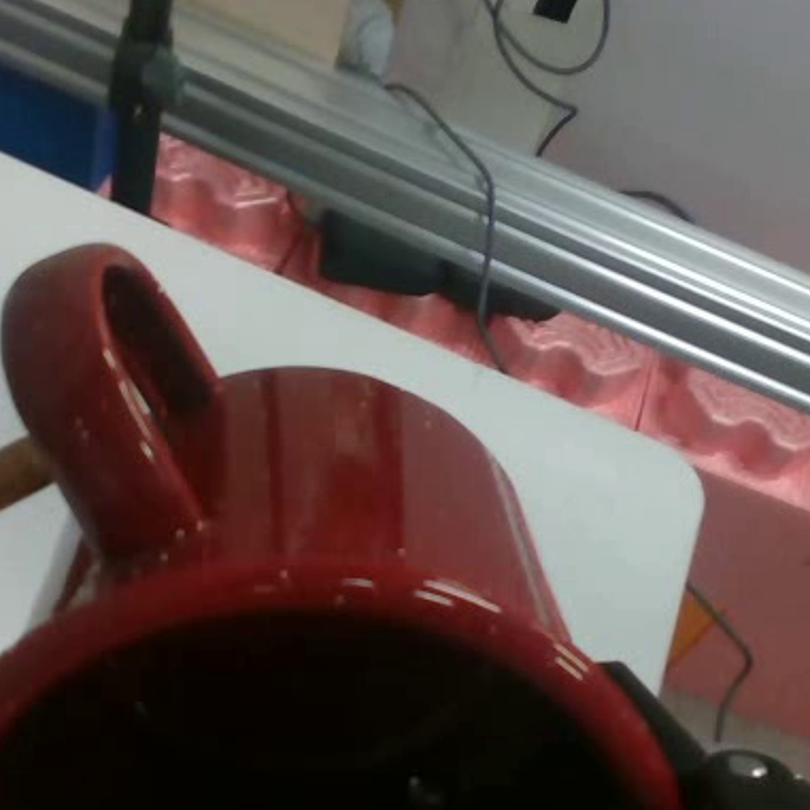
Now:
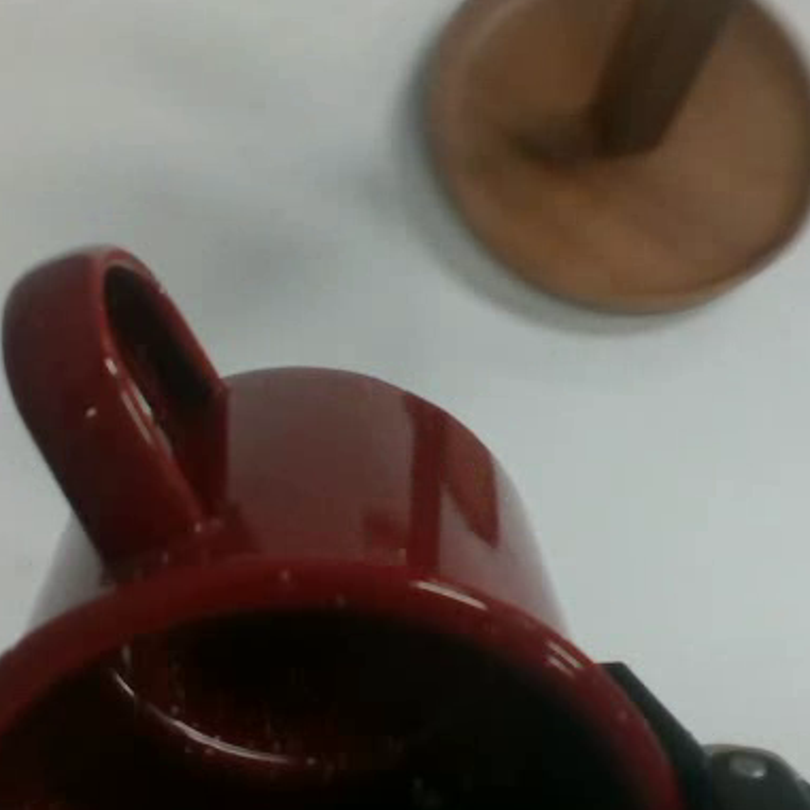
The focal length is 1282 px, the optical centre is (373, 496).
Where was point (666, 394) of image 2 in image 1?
out of view
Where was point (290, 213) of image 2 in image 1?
out of view
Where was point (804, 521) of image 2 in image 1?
out of view
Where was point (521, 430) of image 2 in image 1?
out of view
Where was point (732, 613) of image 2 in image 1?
out of view
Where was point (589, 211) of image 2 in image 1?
out of view
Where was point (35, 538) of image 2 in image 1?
out of view
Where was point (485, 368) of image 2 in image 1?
out of view
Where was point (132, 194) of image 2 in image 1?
out of view
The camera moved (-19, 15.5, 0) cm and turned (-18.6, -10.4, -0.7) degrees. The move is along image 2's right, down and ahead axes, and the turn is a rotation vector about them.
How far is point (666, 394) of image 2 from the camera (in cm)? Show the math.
Same point in image 1: out of view, so can't triangulate
Estimated depth ≈ 46.4 cm
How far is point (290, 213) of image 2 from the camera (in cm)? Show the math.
Same point in image 1: out of view, so can't triangulate
Estimated depth ≈ 47.1 cm
